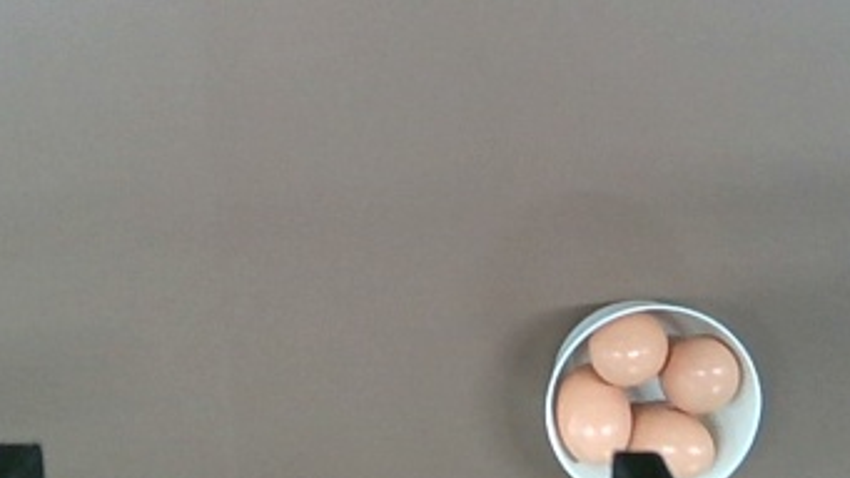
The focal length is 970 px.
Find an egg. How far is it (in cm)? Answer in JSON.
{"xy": [589, 409], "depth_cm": 52.4}
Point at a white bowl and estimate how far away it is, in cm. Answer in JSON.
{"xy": [734, 426], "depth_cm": 53.4}
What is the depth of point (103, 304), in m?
0.566
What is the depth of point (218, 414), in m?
0.574
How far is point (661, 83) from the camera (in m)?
0.548
